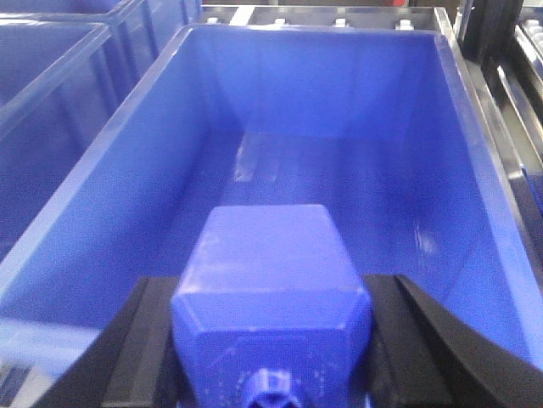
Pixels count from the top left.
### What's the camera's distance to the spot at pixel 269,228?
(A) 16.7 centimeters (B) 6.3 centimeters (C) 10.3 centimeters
(C)

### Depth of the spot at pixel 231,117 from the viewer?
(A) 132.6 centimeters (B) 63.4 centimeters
(B)

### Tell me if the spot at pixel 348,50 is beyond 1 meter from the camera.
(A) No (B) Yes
(A)

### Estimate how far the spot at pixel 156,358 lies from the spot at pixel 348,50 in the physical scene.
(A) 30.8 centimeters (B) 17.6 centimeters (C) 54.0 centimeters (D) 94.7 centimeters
(C)

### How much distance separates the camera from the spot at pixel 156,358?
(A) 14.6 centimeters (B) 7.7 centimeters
(B)

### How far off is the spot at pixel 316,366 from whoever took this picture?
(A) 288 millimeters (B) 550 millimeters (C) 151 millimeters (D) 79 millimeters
(D)

